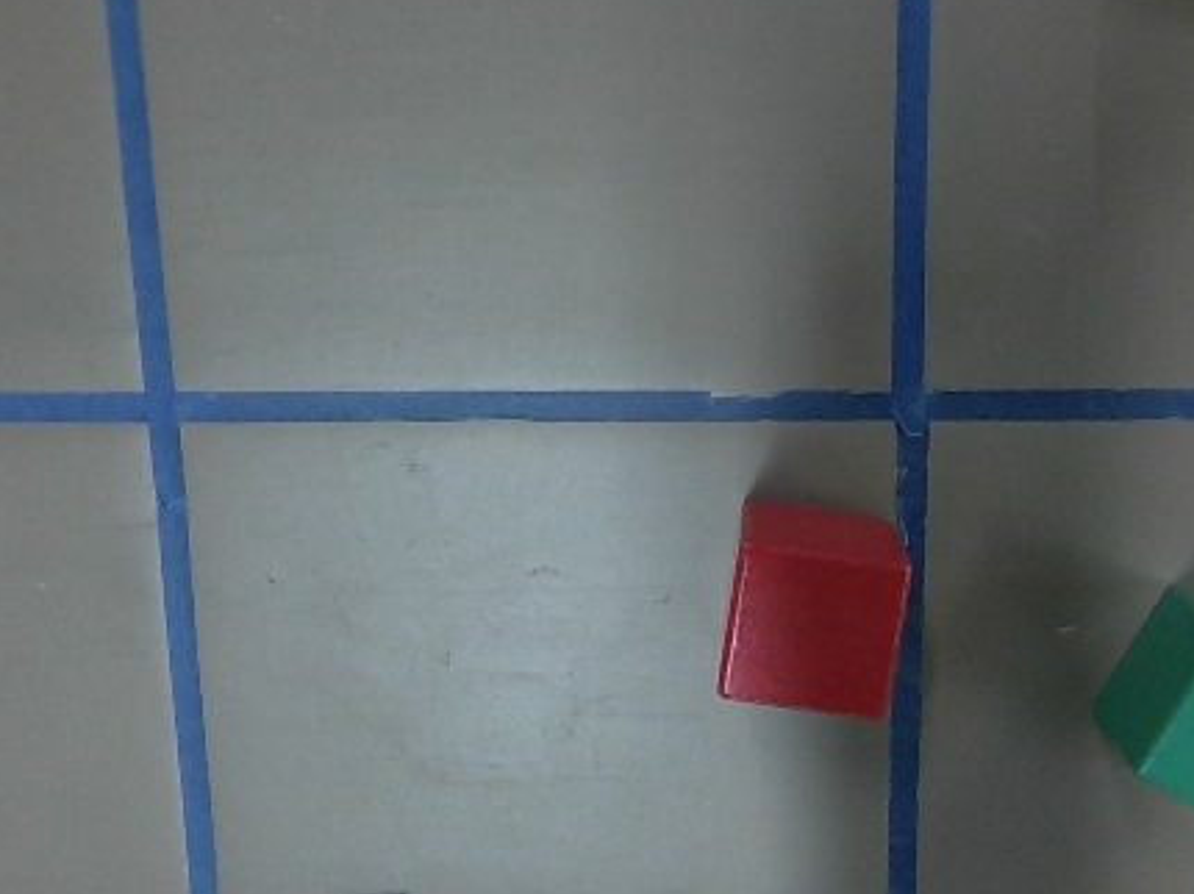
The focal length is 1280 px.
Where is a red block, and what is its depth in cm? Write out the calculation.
Location: (820, 587)
Edges: (803, 707), (832, 512)
Size in pixels = sqrt((832 - 803)^2 + (707 - 512)^2) = 197 px
Physical size: about 6.0 cm
Distance from the camera = focal length * physical size / size in pixels = 1280 * 6.0 / 197 = 39.0 cm
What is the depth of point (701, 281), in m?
0.393
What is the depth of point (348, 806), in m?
0.436
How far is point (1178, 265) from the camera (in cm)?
38.7
